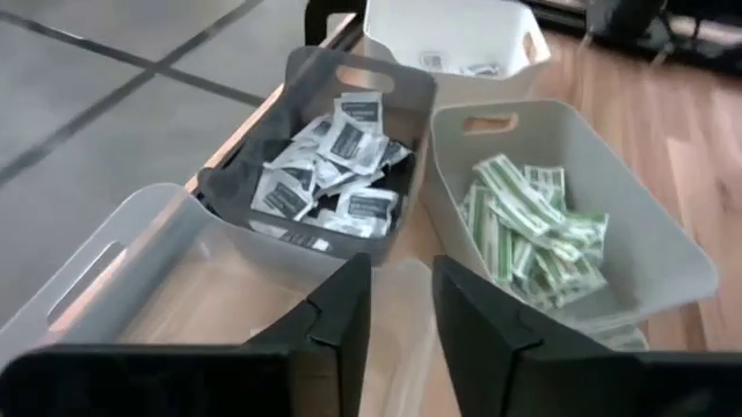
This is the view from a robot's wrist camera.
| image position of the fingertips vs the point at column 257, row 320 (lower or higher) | higher |
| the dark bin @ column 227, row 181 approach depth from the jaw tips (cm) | 19.9 |
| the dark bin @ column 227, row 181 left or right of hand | left |
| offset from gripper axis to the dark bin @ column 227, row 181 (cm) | 13.0 to the left; 2.4 down |
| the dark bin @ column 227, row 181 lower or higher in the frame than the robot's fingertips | higher |
